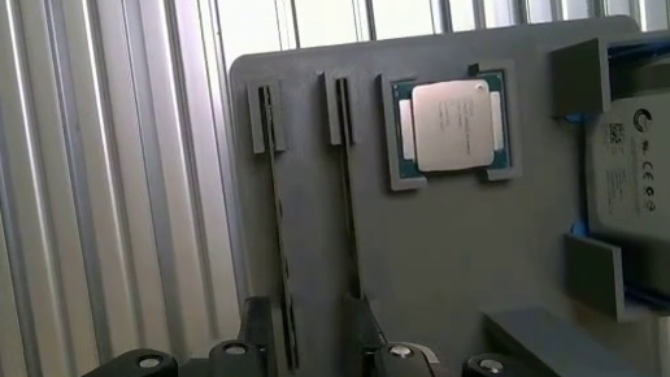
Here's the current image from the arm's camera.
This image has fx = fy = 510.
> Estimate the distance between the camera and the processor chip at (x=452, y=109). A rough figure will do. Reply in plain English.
About 244 millimeters.
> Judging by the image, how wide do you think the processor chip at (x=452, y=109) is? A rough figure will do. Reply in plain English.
I'd estimate 38 millimeters.
